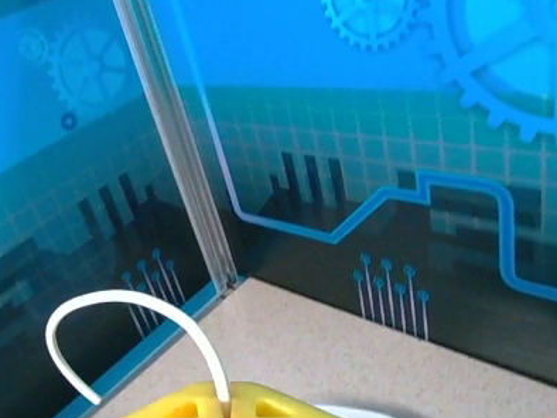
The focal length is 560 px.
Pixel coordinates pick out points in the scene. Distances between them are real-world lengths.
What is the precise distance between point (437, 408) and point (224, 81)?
0.562 meters

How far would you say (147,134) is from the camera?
946mm

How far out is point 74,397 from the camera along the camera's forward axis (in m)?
0.920

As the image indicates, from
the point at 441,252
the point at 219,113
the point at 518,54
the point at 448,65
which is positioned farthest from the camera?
the point at 219,113

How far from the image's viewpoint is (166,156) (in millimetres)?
984

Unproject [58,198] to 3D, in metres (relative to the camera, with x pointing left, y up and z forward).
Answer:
(0.343, 0.017, 0.833)

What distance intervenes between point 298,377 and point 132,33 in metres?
0.608

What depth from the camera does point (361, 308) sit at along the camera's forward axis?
3.055 ft

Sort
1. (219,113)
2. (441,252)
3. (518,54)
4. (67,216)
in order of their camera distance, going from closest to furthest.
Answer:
1. (518,54)
2. (441,252)
3. (67,216)
4. (219,113)

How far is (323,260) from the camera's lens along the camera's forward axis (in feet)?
3.057

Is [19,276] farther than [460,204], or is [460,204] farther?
[19,276]

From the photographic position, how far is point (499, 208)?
0.680 meters

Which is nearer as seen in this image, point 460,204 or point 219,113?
point 460,204

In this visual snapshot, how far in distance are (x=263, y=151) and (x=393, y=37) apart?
1.000 feet

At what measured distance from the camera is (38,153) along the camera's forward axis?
2.611 feet

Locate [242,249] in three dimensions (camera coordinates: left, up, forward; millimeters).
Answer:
(71, -78, 1074)

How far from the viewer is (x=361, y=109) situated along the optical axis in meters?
0.729

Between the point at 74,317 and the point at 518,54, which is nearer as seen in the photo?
the point at 518,54

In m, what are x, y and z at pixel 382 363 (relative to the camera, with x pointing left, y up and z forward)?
(-0.153, -0.231, 0.847)

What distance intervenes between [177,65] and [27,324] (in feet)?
1.581

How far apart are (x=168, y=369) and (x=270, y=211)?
0.319 metres

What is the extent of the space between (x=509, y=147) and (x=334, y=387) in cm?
41.8

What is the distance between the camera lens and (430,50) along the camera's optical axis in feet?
2.066
